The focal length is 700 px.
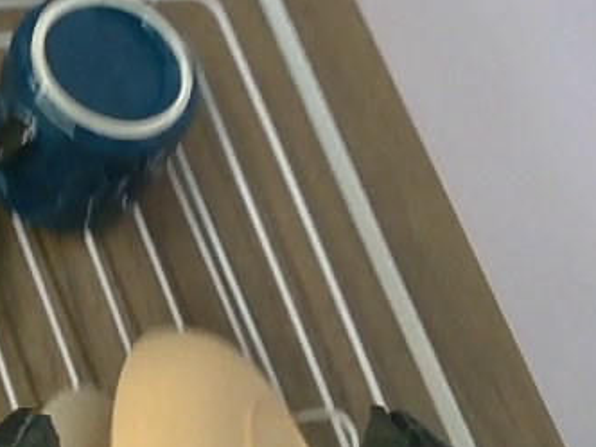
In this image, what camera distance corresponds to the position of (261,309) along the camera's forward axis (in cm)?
40.6

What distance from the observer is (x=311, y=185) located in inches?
18.17

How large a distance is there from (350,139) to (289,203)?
81 mm

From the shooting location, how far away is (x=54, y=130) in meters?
0.265

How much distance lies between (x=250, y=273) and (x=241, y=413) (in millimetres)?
168

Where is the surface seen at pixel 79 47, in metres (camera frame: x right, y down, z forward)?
(-0.089, -0.072, 0.276)

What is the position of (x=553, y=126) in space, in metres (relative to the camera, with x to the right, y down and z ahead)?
(0.160, -0.062, 0.467)

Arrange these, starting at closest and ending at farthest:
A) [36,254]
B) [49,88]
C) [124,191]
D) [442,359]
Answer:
1. [49,88]
2. [124,191]
3. [36,254]
4. [442,359]

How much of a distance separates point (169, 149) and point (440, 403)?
25.2 cm

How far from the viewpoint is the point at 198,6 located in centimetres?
45.7

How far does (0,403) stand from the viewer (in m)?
0.306

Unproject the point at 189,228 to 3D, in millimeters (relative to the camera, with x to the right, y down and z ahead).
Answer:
(-62, 3, 396)

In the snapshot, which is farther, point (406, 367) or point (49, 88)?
point (406, 367)

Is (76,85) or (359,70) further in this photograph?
(359,70)

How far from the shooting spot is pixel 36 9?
273 mm

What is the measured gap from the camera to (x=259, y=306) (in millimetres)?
406

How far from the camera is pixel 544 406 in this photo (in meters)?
0.519

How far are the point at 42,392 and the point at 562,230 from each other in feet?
1.117

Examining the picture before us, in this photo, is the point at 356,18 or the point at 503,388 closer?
the point at 503,388

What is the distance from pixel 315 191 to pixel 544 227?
15.6 centimetres

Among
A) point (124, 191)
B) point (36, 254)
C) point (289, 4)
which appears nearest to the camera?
point (124, 191)

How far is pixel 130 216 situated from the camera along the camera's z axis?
376mm

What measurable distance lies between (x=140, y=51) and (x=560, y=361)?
36.3 cm
